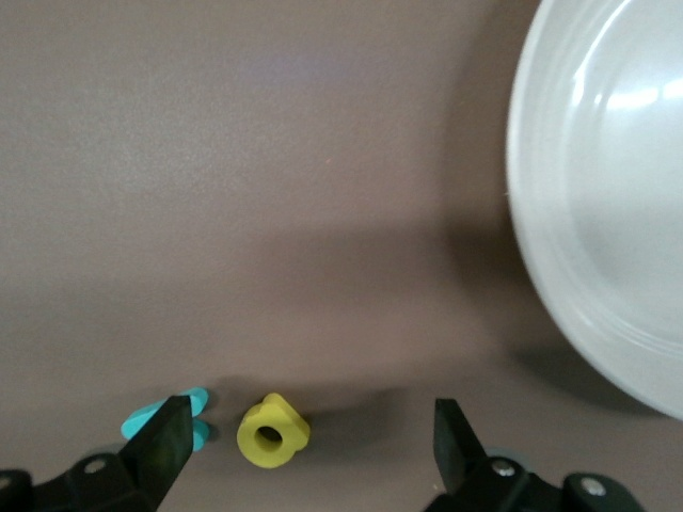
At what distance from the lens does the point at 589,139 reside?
145 mm

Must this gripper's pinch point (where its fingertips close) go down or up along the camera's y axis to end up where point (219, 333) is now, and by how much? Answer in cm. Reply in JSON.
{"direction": "up", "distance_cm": 3.0}

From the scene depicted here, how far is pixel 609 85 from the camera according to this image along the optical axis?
0.142 meters

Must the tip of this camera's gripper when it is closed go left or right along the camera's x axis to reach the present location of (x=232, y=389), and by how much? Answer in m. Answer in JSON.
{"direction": "left", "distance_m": 0.034}

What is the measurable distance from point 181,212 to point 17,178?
64 mm

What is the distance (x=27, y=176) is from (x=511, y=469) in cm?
19.0

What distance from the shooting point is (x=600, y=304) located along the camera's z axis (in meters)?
0.153

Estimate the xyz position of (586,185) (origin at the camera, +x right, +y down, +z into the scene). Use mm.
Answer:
(87, -26, 147)

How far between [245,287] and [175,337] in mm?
35

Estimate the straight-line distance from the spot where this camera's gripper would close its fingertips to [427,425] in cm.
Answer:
4.6

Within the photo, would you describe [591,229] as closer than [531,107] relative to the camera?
No

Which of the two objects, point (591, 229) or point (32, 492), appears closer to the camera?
point (32, 492)

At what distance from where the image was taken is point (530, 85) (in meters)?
0.124

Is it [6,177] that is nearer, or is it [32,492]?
[32,492]

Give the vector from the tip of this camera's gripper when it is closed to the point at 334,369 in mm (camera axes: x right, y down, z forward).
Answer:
(7, -15, 1)

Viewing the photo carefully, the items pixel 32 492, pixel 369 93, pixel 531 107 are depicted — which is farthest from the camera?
pixel 369 93

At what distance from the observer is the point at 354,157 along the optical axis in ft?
0.500

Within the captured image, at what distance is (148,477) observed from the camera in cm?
11.6

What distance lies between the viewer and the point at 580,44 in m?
0.134

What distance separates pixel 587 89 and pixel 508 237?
57 mm

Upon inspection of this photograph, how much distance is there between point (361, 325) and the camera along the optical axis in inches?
6.36

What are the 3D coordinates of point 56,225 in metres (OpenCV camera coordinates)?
(-0.111, -0.012, 0.157)

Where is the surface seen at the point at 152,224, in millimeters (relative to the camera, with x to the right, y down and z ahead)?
(-73, -13, 157)

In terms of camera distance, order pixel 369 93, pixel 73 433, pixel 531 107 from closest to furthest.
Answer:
pixel 531 107, pixel 369 93, pixel 73 433

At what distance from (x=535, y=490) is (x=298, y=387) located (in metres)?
0.092

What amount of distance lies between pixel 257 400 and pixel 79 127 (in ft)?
0.409

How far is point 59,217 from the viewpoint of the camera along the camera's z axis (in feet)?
0.515
